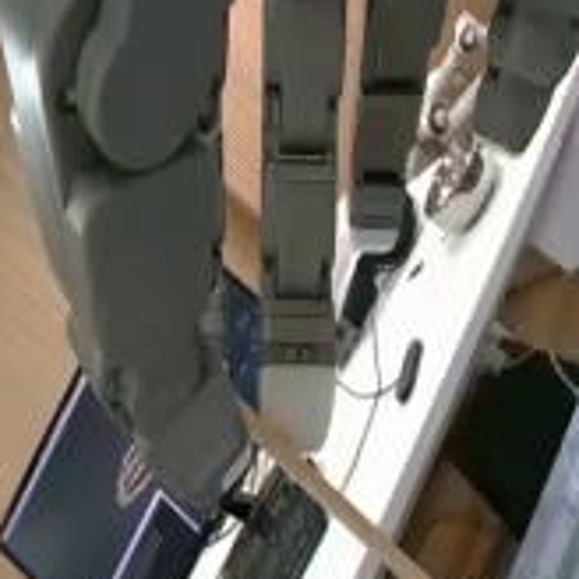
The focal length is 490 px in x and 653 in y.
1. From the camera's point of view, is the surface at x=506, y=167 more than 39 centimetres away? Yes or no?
Yes.
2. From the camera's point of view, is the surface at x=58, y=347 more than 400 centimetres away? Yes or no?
No.
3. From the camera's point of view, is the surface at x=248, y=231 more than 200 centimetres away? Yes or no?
Yes.
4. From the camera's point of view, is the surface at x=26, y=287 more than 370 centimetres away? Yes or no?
No.
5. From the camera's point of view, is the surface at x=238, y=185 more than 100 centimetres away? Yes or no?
Yes.
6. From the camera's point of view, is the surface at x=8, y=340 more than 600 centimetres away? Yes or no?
No.
